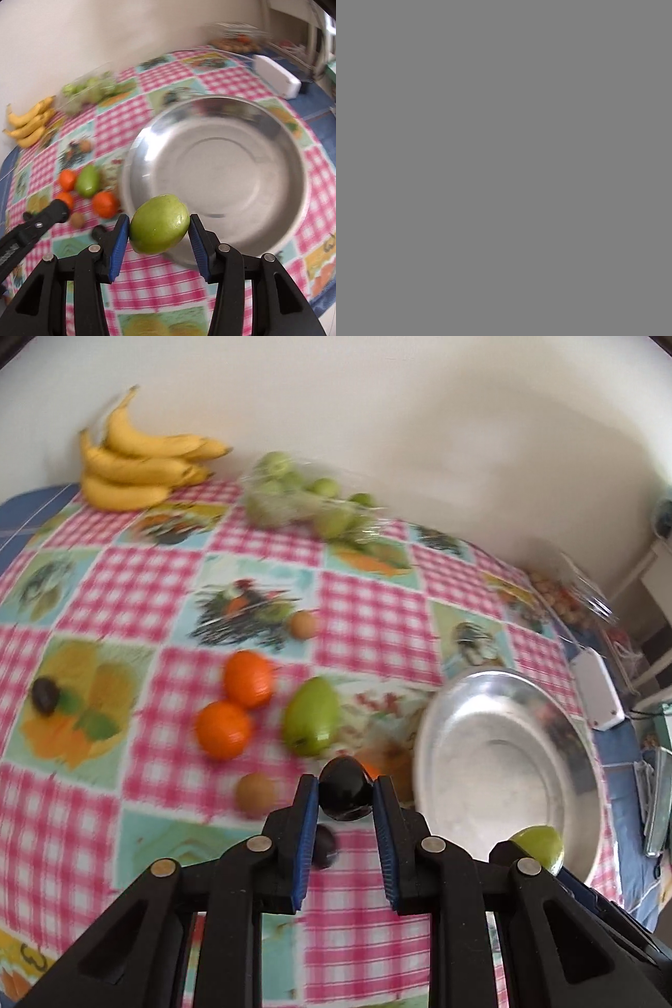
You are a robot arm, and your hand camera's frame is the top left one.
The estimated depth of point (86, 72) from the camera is 0.392 m.
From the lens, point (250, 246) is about 0.138 m away.
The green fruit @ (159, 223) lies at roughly 0.098 m from the camera.
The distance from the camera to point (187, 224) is 0.105 m.
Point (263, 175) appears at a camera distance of 0.179 m.
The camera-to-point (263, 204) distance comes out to 0.163 m.
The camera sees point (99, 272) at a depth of 0.056 m.
